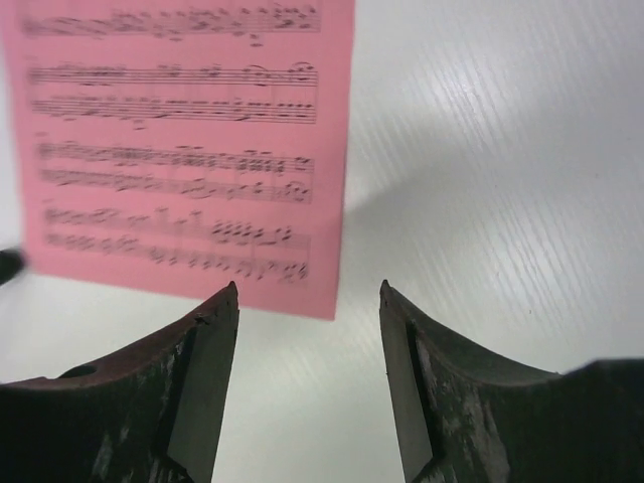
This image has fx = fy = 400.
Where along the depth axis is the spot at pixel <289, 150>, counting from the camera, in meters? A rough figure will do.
0.20 m from the camera.
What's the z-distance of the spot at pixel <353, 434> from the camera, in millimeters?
The spot at pixel <353, 434> sits about 233 mm away.
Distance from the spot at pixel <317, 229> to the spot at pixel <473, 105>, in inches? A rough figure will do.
That's roughly 4 in.
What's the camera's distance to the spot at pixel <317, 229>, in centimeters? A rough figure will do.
21 cm, roughly.
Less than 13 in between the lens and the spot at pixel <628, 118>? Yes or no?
Yes
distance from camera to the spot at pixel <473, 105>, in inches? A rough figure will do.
7 in from the camera.
